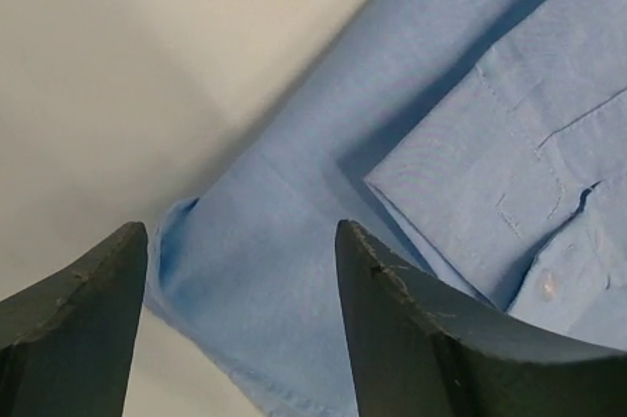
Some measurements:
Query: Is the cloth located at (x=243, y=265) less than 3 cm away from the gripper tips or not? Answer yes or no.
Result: no
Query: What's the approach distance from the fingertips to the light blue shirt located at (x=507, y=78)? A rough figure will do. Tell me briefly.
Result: Roughly 7 cm.
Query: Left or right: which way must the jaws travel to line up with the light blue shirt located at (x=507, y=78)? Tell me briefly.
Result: Hmm, right.
